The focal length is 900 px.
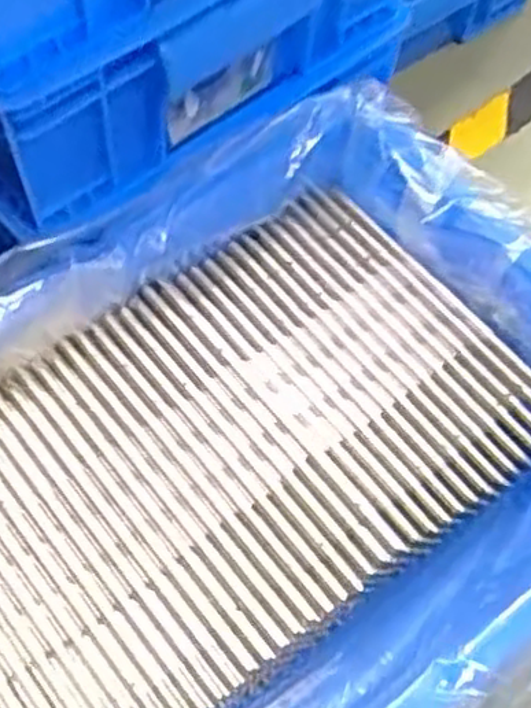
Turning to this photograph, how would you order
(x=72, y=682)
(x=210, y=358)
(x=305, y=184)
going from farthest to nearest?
(x=305, y=184)
(x=210, y=358)
(x=72, y=682)

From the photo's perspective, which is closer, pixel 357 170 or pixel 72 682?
pixel 72 682

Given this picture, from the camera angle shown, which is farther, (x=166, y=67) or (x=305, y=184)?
(x=305, y=184)

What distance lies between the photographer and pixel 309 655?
49.2 centimetres

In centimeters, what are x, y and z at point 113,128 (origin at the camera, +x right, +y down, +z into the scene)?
(-8.3, -12.0, 50.4)

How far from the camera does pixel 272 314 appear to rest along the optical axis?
551mm

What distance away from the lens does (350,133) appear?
1.862 ft

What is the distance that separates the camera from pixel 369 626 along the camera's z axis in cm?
49.7

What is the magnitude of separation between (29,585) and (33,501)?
47mm

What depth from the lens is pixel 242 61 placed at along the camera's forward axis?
0.544m

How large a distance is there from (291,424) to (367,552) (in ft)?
0.283

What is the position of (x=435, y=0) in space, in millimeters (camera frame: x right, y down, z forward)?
(147, -305, 839)

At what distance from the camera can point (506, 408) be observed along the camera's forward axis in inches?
20.66

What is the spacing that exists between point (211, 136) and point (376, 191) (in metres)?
0.106

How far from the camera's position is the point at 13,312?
0.484m

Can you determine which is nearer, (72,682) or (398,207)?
(72,682)

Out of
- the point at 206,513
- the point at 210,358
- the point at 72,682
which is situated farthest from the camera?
the point at 210,358

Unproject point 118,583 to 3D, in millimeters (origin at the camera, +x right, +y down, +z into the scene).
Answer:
(-76, 119, 454)

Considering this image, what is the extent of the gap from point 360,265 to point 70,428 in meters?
0.204

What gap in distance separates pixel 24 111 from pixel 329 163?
0.667 feet

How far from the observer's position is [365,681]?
483 mm

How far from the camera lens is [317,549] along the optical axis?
0.467m

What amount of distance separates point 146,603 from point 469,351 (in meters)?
0.239
